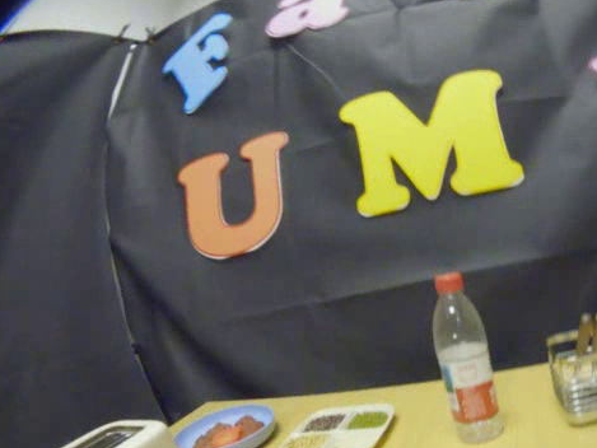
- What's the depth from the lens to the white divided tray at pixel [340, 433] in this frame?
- 0.509 m
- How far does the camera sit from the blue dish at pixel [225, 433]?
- 0.596 m
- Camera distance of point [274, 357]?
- 0.907 m
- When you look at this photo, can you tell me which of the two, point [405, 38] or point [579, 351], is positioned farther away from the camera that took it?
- Point [405, 38]
